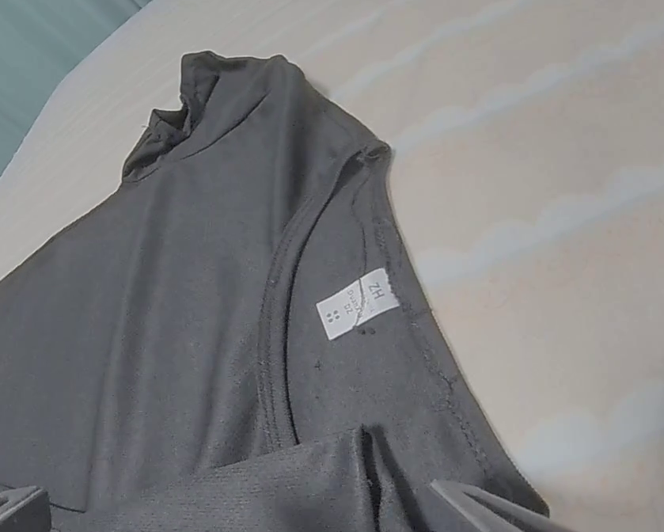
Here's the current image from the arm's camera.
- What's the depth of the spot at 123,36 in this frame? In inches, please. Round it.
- The spot at 123,36 sits about 38 inches away.
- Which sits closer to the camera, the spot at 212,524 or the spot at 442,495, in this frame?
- The closer one is the spot at 442,495.
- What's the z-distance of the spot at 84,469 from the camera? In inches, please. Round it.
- The camera is 7 inches from the spot at 84,469.
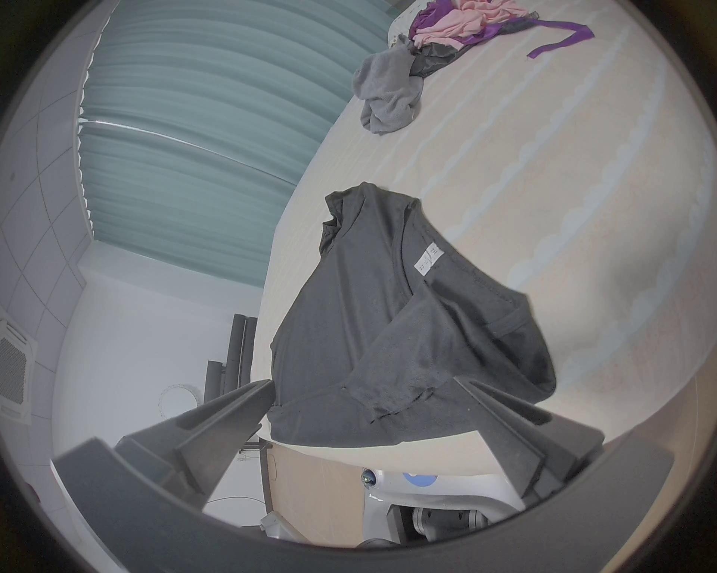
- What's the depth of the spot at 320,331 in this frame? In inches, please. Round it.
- The spot at 320,331 sits about 14 inches away.
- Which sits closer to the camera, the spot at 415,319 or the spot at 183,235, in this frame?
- The closer one is the spot at 415,319.
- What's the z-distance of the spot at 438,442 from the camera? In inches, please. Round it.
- The camera is 5 inches from the spot at 438,442.
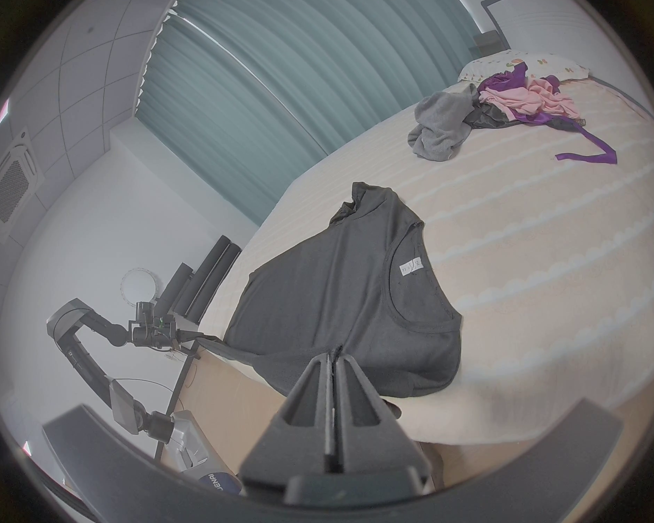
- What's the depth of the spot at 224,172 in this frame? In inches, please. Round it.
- The spot at 224,172 sits about 82 inches away.
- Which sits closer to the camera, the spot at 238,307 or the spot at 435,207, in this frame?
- The closer one is the spot at 435,207.
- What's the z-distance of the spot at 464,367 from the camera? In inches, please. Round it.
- The camera is 5 inches from the spot at 464,367.
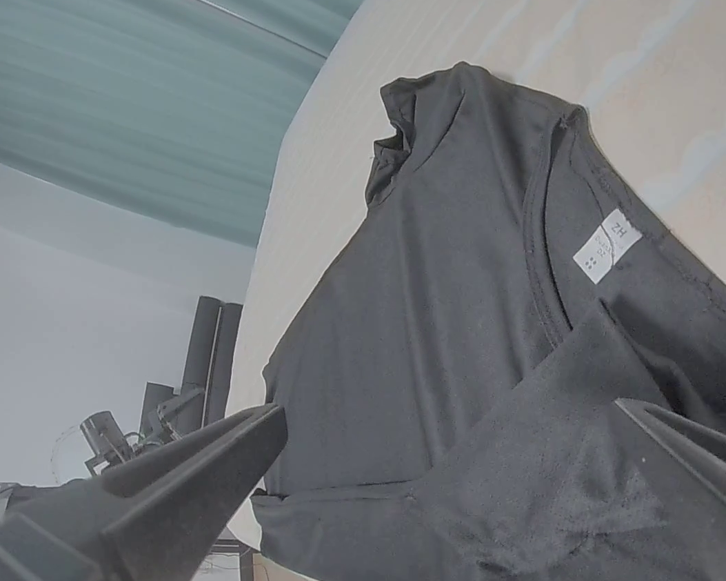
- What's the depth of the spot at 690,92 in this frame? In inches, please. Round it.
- The spot at 690,92 sits about 4 inches away.
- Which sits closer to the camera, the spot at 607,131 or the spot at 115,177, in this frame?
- The closer one is the spot at 607,131.
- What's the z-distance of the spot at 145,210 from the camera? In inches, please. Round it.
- The camera is 97 inches from the spot at 145,210.
